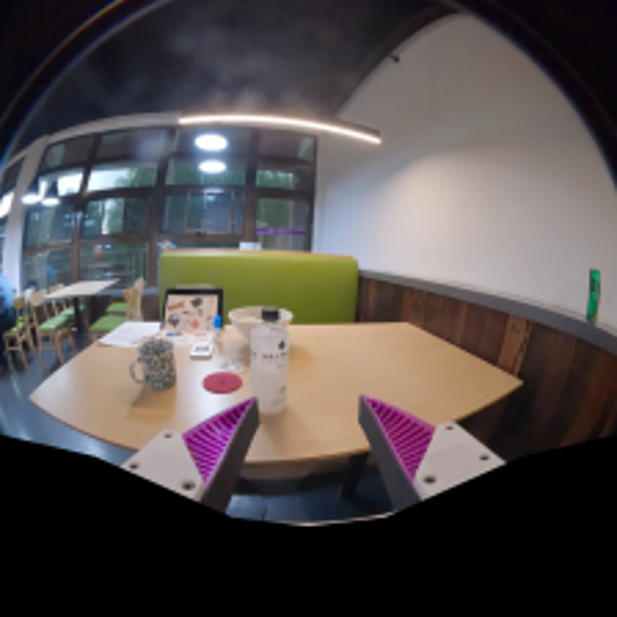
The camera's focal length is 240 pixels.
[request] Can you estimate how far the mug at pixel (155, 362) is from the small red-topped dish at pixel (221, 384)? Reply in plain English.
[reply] About 15.3 cm apart.
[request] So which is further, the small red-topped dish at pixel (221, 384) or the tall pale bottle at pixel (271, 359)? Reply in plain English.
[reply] It's the small red-topped dish.
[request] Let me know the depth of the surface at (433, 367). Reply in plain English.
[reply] It's 62.4 cm away.
